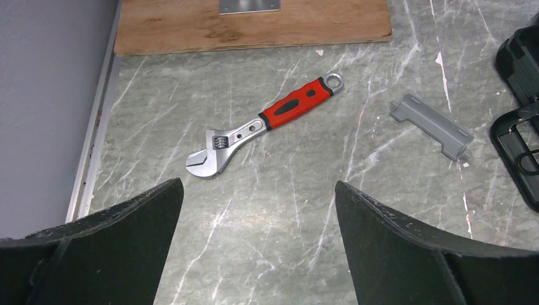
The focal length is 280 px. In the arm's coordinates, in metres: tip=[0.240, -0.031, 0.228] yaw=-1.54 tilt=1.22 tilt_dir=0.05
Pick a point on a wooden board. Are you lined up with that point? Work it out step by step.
Wooden board: pixel (165, 27)
Going straight down, the gripper lands at: (272, 222)
Gap right in the image ≈ -0.177 m
Gap up in the image ≈ 0.307 m
Image right, in the arm's axes = (cos(yaw), sin(yaw)) = (cos(-1.54), sin(-1.54)) = (0.031, -1.000)
Image up, in the arm's axes = (-sin(yaw), cos(yaw)) = (1.000, 0.031)
Move = gap right · image right + gap up · image up = -0.177 · (0.031, -1.000) + 0.307 · (1.000, 0.031) = (0.302, 0.187) m
New position = tip + move = (0.240, -0.031) + (0.302, 0.187) = (0.542, 0.156) m
Length of the move = √(0.302² + 0.187²) = 0.355 m
Lined up (within 0.02 m)? 0.355 ≥ 0.02, so no
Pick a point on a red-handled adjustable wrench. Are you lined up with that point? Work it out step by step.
Red-handled adjustable wrench: pixel (206, 162)
Going straight down, the gripper lands at: (272, 222)
Gap right in the image ≈ -0.090 m
Gap up in the image ≈ 0.078 m
Image right, in the arm's axes = (cos(yaw), sin(yaw)) = (cos(-1.54), sin(-1.54)) = (0.031, -1.000)
Image up, in the arm's axes = (-sin(yaw), cos(yaw)) = (1.000, 0.031)
Move = gap right · image right + gap up · image up = -0.090 · (0.031, -1.000) + 0.078 · (1.000, 0.031) = (0.075, 0.092) m
New position = tip + move = (0.240, -0.031) + (0.075, 0.092) = (0.315, 0.061) m
Length of the move = √(0.075² + 0.092²) = 0.119 m
Lined up (within 0.02 m)? 0.119 ≥ 0.02, so no
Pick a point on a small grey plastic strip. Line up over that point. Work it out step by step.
Small grey plastic strip: pixel (410, 110)
Going straight down, the gripper lands at: (272, 222)
Gap right in the image ≈ 0.192 m
Gap up in the image ≈ 0.150 m
Image right, in the arm's axes = (cos(yaw), sin(yaw)) = (cos(-1.54), sin(-1.54)) = (0.031, -1.000)
Image up, in the arm's axes = (-sin(yaw), cos(yaw)) = (1.000, 0.031)
Move = gap right · image right + gap up · image up = 0.192 · (0.031, -1.000) + 0.150 · (1.000, 0.031) = (0.156, -0.187) m
New position = tip + move = (0.240, -0.031) + (0.156, -0.187) = (0.396, -0.218) m
Length of the move = √(0.156² + (-0.187)²) = 0.244 m
Lined up already (within 0.02 m)? 0.244 ≥ 0.02, so no
